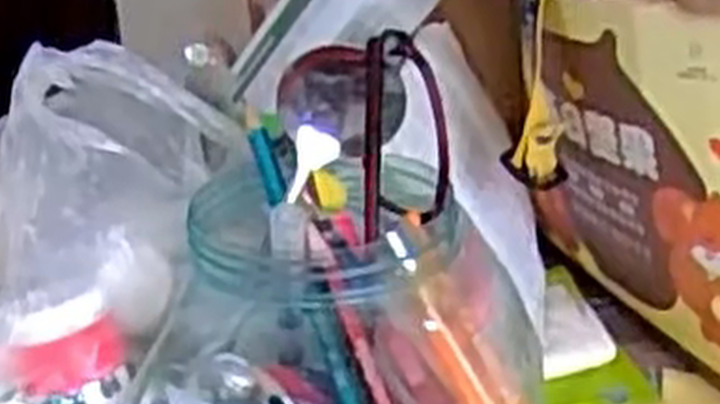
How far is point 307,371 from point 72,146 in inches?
4.54

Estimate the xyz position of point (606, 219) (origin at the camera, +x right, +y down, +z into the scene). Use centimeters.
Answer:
(10.9, 0.8, 58.7)

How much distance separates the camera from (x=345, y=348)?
421 millimetres

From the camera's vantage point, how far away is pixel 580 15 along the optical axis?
52.9cm

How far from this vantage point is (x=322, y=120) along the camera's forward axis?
41.8 cm

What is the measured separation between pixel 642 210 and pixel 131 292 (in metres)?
0.212

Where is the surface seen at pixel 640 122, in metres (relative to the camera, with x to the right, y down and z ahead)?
(0.111, -0.031, 0.526)

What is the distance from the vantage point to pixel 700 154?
50.7 centimetres

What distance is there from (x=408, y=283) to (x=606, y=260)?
221 millimetres

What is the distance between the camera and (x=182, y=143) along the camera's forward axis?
0.536 metres

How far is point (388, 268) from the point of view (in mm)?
411

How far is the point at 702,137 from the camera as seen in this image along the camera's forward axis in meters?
0.503

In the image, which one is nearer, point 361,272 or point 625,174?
point 361,272

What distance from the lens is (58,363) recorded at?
0.474 meters

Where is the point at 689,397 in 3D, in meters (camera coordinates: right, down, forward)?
(0.142, 0.084, 0.568)

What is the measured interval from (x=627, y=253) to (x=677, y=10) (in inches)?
5.29

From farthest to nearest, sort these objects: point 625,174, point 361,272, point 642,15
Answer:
1. point 625,174
2. point 642,15
3. point 361,272

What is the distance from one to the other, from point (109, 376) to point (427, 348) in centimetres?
12.9

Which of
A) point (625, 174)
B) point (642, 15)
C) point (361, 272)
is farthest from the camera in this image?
point (625, 174)

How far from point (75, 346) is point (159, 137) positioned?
0.101 meters

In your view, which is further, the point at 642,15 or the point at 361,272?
the point at 642,15

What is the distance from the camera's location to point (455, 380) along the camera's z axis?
0.420m
